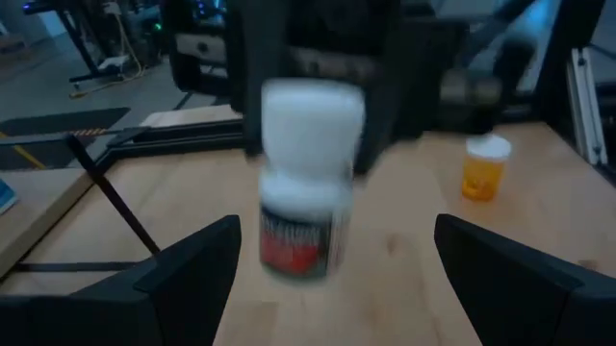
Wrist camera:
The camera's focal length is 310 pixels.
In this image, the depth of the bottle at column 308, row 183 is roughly 4.1 in.
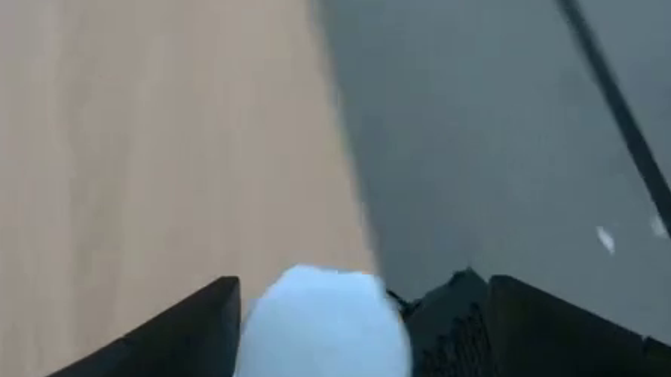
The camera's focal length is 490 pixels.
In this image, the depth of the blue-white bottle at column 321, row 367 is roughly 4.2 in.
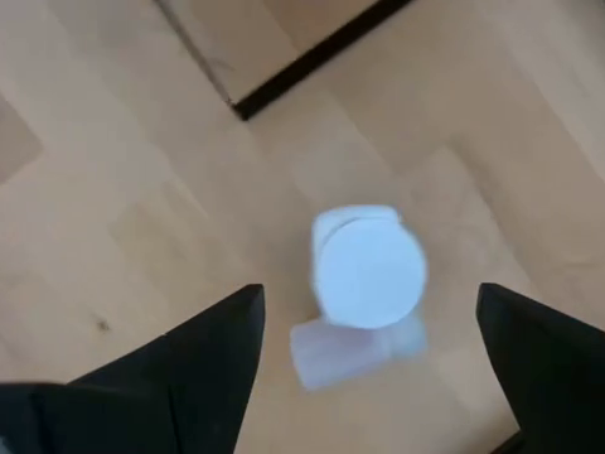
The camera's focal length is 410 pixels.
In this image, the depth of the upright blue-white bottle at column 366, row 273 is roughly 5.6 in.
